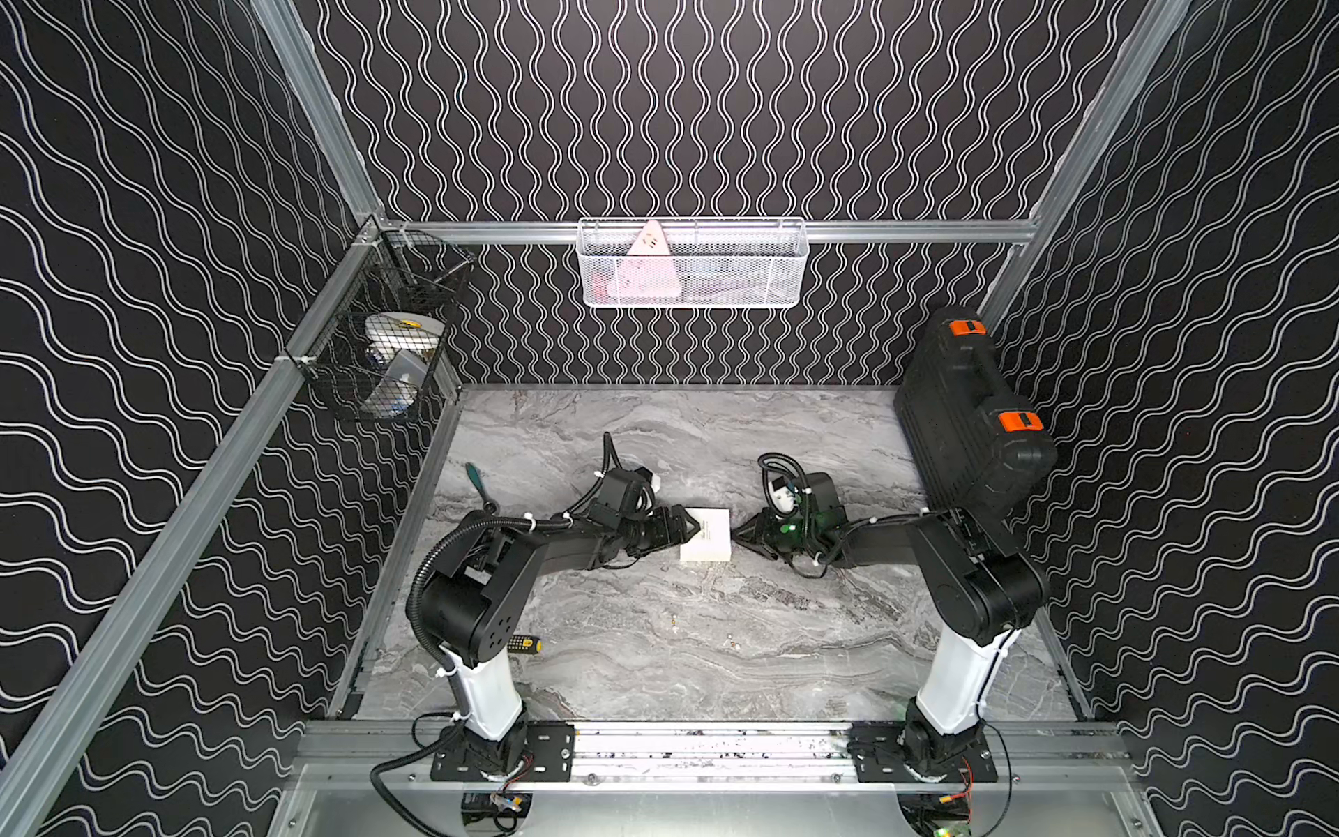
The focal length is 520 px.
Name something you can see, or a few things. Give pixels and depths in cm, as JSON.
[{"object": "pink triangular card", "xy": [650, 269], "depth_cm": 87.9}, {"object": "black wire mesh basket", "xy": [380, 349], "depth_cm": 84.0}, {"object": "black plastic tool case", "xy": [952, 400], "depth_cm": 92.7}]
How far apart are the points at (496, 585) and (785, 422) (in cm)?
81.6
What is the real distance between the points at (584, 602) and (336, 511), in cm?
43.1
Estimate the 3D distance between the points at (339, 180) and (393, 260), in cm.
14.5
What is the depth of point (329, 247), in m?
0.833
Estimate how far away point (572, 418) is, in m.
1.170
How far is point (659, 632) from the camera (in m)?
0.877
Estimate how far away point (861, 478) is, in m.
1.080
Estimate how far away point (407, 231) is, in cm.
92.6
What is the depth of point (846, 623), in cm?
88.7
